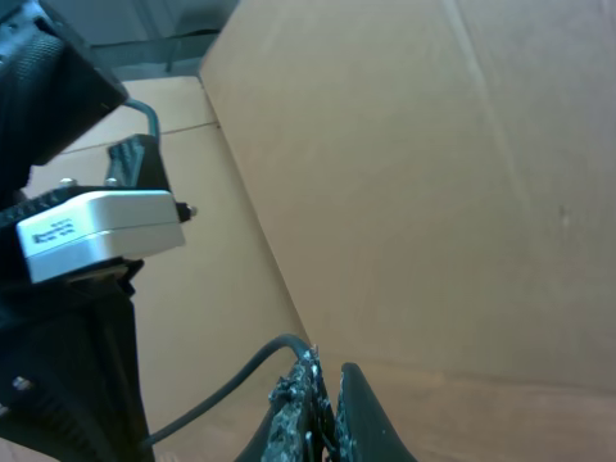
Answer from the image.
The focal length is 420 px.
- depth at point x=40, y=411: 7 inches.
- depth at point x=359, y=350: 35 inches.
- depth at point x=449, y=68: 20 inches.
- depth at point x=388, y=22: 22 inches.
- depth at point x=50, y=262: 6 inches.
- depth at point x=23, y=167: 8 inches.
